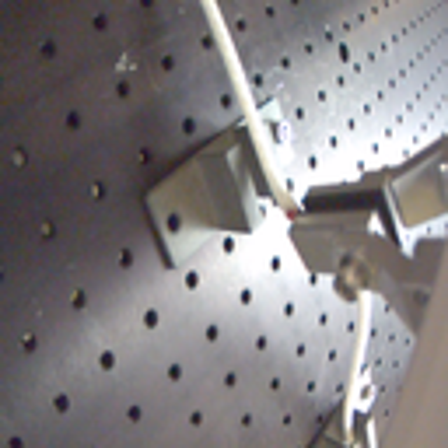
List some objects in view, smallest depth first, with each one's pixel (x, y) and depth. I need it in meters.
1. perforated metal panel: [103, 344], 0.149 m
2. gray metal bracket: [222, 187], 0.161 m

